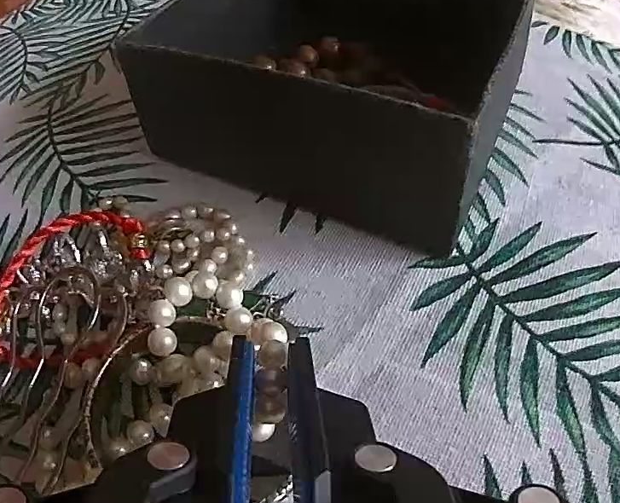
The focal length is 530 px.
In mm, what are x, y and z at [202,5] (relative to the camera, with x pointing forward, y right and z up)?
(196, -43, 101)

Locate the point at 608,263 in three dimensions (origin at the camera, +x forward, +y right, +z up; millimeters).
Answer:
(161, 103, -5)

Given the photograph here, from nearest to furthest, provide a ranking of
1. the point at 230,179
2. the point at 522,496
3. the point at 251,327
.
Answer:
the point at 522,496 < the point at 251,327 < the point at 230,179

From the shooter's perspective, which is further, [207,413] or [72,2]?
[72,2]

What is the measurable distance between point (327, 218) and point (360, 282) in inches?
1.14

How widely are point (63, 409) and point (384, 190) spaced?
0.117 metres

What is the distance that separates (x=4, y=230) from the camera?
0.621 feet

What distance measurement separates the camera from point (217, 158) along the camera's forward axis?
0.616 ft

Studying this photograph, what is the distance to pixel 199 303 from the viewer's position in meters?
0.143

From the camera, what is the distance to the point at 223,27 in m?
0.212

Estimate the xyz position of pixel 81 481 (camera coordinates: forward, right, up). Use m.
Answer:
(0.125, -0.061, -0.064)

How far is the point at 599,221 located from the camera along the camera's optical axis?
6.81 inches

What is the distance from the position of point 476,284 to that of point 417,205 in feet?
0.108

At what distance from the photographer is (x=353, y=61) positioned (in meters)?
0.226

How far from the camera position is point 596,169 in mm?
190

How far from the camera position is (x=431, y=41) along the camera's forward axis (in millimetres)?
224

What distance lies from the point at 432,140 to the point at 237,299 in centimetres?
6.8

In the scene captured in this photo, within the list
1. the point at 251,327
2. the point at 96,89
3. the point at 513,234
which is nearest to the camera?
the point at 251,327

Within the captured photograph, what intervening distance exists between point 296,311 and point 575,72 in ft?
0.633

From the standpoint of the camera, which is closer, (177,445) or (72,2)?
(177,445)

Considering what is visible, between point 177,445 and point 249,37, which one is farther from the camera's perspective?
point 249,37

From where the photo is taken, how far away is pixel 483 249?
17.0cm

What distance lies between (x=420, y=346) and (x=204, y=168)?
0.343 ft
